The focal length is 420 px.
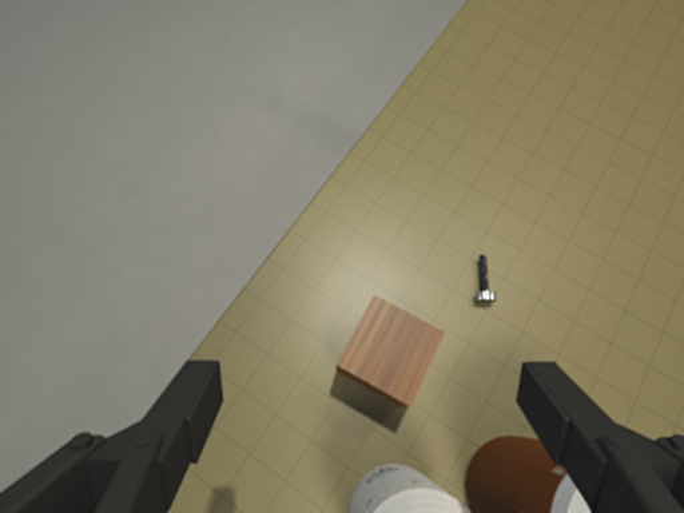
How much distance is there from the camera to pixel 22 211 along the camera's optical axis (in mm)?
1093

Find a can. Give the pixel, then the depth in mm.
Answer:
[519, 480], 205 mm

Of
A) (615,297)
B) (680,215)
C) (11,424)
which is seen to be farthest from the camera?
(11,424)

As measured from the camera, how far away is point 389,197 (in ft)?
1.15

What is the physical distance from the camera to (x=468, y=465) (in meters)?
0.28

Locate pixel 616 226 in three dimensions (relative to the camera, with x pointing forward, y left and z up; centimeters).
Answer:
(34.4, -22.6, 2.5)

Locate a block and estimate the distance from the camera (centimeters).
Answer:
[390,352], 25.6 centimeters

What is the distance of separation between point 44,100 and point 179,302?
2.488 feet

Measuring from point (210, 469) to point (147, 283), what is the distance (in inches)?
33.66

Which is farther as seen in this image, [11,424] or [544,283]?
[11,424]

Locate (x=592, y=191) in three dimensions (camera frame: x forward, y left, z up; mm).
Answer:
(355, -212, 55)

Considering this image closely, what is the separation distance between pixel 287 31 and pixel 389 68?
34.8cm

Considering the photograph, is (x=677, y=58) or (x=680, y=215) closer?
(x=680, y=215)

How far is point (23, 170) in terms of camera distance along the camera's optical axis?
1.14 m

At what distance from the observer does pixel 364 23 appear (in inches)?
52.81

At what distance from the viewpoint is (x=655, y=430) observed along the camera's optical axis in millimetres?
291

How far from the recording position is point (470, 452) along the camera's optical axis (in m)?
0.28

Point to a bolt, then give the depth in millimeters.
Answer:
(484, 293), 308 millimeters

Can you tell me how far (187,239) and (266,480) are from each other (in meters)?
0.89

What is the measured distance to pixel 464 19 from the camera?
1.376 feet
